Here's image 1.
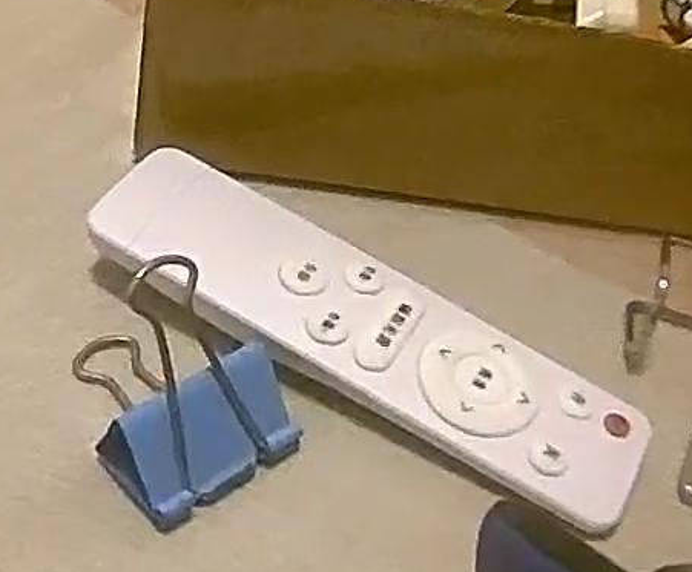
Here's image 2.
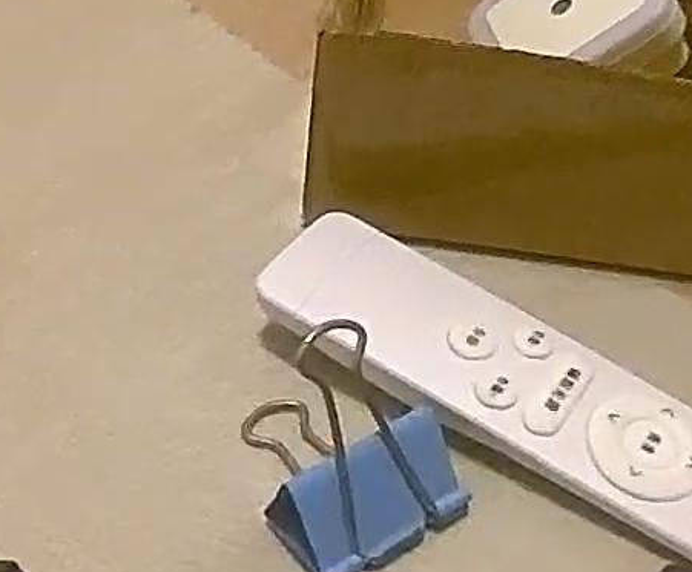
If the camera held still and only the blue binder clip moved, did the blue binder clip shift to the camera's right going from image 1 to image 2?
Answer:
yes
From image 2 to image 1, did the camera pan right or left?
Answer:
right
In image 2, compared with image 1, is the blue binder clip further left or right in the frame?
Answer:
right
